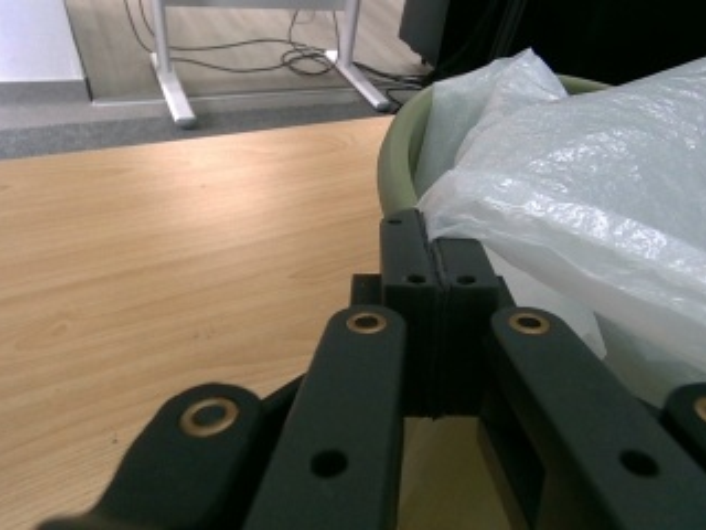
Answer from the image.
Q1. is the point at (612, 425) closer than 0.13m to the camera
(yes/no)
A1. Yes.

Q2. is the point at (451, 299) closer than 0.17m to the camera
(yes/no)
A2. Yes.

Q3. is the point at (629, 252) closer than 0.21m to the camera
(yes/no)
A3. Yes.

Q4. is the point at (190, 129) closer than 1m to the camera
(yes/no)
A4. No.

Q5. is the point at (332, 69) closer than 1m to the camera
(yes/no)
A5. No.

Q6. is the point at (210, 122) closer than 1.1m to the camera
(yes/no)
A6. No.

